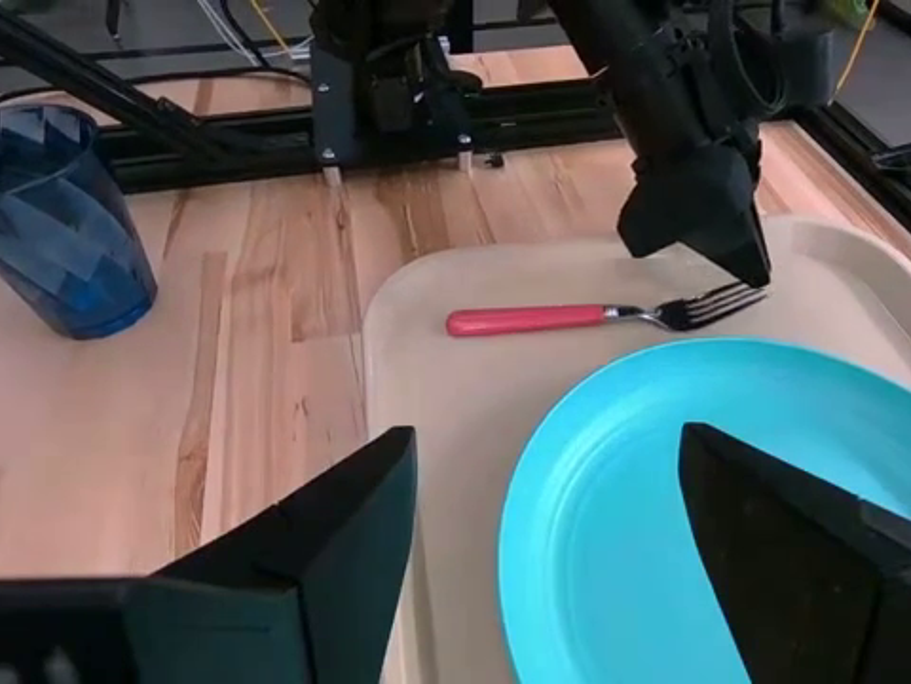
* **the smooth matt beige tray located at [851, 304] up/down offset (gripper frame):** Down: 62 mm
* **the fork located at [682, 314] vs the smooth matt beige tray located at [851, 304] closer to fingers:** The fork
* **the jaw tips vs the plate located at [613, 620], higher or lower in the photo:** Higher
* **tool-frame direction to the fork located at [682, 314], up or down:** Down
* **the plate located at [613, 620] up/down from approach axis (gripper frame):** Down: 151 mm
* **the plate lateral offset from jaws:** Right: 39 mm
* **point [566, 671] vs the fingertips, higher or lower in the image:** Lower
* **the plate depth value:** 266 mm
